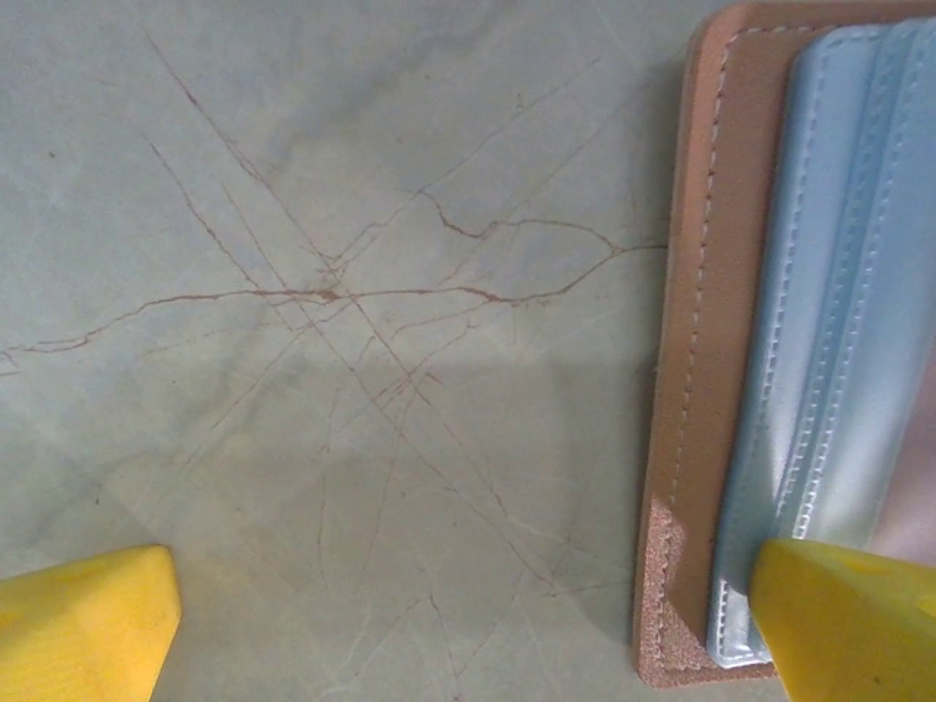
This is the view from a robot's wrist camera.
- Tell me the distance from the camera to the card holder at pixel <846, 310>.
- The camera is 7.1 cm from the card holder at pixel <846, 310>.
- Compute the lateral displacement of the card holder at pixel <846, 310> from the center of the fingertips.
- Roughly 4.8 cm to the right.
